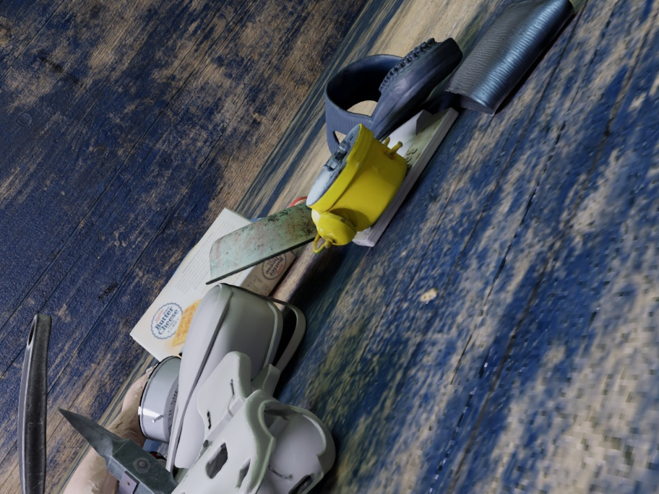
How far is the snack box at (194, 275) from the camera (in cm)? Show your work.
Opposite edges: (251, 221), (148, 352)
Physical size ~ 21.1 cm
Apparent size = sqrt((251 - 148)**2 + (352 - 221)**2) = 167 px
Focal length ~ 660 px
Depth = focal length * physical size / apparent size = 660 * 21.1 / 167 = 83.4 cm
